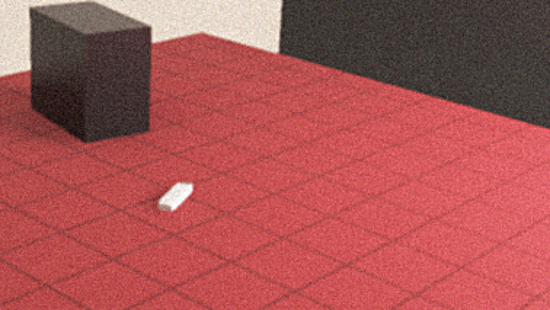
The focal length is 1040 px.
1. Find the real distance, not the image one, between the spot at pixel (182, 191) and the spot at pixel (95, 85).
136 mm
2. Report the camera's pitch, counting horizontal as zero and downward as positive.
21 degrees
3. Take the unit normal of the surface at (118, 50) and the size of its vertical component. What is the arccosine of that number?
90 degrees
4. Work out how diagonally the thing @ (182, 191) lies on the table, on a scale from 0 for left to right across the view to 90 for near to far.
74 degrees
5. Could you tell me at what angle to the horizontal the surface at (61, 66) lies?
90 degrees
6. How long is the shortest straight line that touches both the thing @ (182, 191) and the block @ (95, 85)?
111 mm
